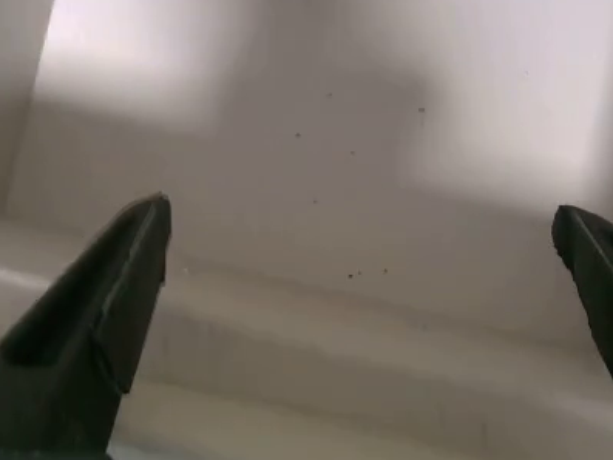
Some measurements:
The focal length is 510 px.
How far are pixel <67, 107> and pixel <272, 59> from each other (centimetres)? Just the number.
11.1

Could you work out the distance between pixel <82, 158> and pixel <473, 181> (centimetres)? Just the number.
20.5

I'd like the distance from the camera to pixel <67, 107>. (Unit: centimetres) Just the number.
27.1

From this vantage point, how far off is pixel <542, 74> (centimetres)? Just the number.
25.5

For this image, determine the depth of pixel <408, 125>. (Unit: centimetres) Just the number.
26.0

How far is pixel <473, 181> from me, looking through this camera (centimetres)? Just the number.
25.9

